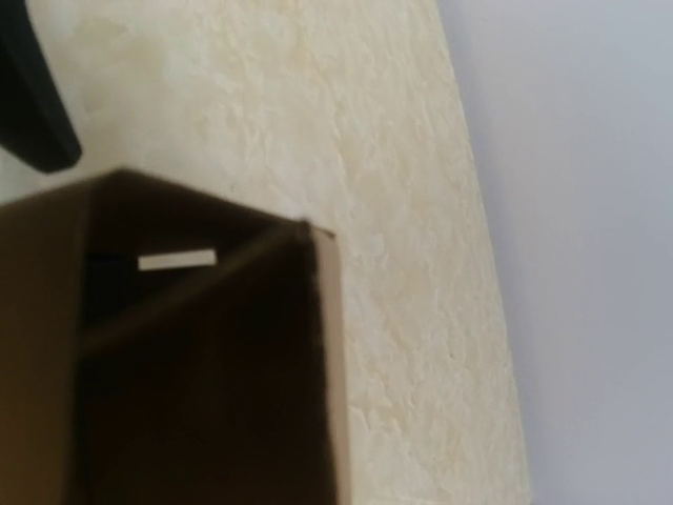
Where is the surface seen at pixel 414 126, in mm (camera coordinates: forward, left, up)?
(385, -61, 92)

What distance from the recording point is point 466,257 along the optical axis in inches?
17.66

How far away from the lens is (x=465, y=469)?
421 mm

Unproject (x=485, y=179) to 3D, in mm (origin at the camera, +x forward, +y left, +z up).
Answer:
(503, -148, 71)

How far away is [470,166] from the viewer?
475mm

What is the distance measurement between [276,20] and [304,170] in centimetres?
8.0

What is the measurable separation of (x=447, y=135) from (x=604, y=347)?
26.7 cm

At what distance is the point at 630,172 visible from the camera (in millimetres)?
428

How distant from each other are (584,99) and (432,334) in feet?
0.802

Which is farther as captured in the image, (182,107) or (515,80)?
(515,80)

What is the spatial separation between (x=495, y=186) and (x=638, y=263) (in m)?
0.152

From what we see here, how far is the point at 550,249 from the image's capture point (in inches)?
19.40

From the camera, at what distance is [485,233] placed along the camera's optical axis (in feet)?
1.621

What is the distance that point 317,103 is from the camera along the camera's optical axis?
0.947 feet

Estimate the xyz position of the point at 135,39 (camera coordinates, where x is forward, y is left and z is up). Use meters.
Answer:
(0.193, 0.076, 0.083)

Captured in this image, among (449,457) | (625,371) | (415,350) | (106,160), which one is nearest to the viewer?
(106,160)

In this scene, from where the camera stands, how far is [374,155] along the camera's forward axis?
33.5cm

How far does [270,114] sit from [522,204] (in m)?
0.317

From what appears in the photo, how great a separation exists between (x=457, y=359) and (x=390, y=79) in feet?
0.727

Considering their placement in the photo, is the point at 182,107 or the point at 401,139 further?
the point at 401,139

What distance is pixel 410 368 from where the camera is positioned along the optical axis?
35.3cm

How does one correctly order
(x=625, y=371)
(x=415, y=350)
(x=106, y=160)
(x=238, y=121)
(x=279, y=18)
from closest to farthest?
(x=106, y=160)
(x=238, y=121)
(x=279, y=18)
(x=415, y=350)
(x=625, y=371)

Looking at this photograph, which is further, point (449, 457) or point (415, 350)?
point (449, 457)
